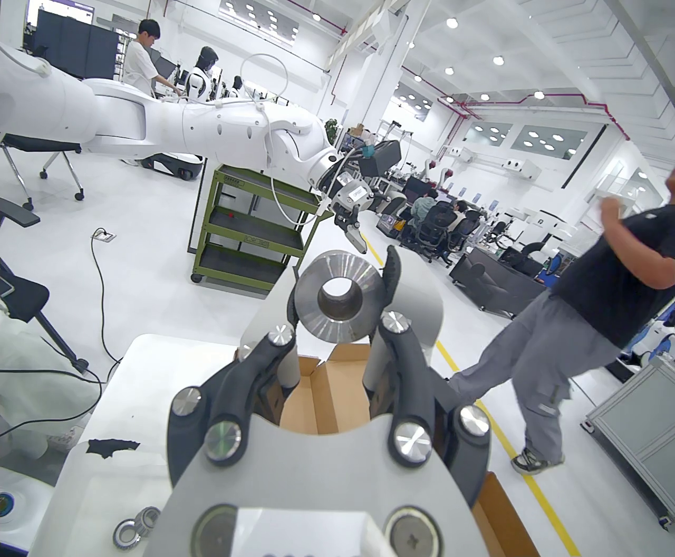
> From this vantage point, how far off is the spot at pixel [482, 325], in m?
~2.79 m
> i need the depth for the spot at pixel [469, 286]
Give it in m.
~3.17 m
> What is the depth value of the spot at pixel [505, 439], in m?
~1.52 m
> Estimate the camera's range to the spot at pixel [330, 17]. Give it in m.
~5.30 m
